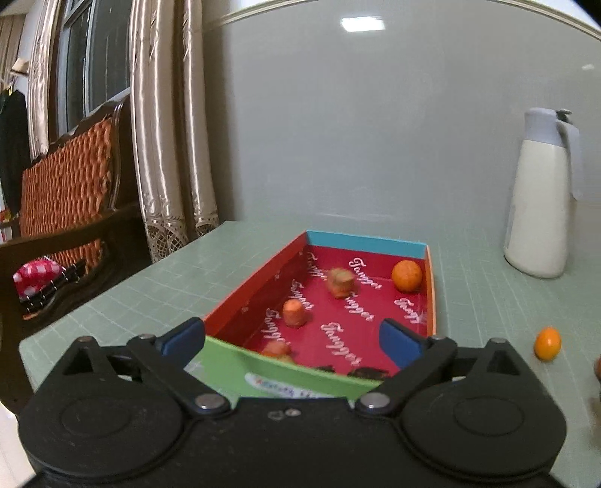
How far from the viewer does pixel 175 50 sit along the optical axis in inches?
19.11

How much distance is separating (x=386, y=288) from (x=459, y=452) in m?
0.311

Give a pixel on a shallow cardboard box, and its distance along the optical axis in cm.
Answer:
(255, 285), 27.1 cm

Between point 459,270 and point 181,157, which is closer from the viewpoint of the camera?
point 459,270

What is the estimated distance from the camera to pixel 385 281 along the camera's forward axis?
0.352 metres

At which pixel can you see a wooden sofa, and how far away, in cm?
(67, 210), 75.2 cm

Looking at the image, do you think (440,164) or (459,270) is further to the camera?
(440,164)

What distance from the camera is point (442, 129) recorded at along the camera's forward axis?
1.432 ft

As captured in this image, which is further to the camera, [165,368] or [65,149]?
[65,149]

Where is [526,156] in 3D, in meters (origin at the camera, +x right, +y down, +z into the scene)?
(0.353, -0.149, 0.298)

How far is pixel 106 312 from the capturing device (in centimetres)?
30.4

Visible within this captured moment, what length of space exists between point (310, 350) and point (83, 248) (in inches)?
32.08

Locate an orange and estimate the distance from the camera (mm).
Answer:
(407, 276), 311 mm

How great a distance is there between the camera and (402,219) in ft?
1.750

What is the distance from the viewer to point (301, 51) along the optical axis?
19.06 inches

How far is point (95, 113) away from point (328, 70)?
805 millimetres

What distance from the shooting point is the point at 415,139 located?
0.466 m

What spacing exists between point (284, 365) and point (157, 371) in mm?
101

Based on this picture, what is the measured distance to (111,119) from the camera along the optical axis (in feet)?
2.041

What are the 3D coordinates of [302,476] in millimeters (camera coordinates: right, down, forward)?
(1, 40, 38)
